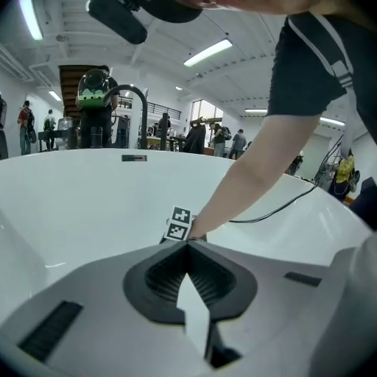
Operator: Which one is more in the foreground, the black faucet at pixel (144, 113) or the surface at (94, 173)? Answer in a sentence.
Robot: Between the black faucet at pixel (144, 113) and the surface at (94, 173), the one closer to the camera is the surface at (94, 173).
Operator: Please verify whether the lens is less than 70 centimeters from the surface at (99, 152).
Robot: yep
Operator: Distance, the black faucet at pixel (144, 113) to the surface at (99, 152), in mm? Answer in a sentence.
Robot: The distance of the black faucet at pixel (144, 113) from the surface at (99, 152) is about 242 millimeters.
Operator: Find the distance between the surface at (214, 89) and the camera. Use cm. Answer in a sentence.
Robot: Relative to the camera, the surface at (214, 89) sits at a depth of 286.5 centimeters.
